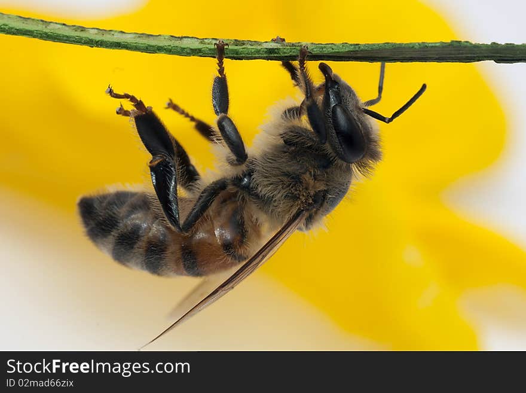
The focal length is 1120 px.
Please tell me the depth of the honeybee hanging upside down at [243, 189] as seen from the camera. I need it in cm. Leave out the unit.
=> 4.4
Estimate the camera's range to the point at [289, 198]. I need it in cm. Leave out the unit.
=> 4.3
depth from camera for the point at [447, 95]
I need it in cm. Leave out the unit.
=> 5.5
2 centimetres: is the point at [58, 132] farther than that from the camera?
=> Yes.
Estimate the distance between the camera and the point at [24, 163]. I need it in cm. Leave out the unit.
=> 5.4
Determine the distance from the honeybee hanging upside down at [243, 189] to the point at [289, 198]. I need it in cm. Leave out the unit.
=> 0.2
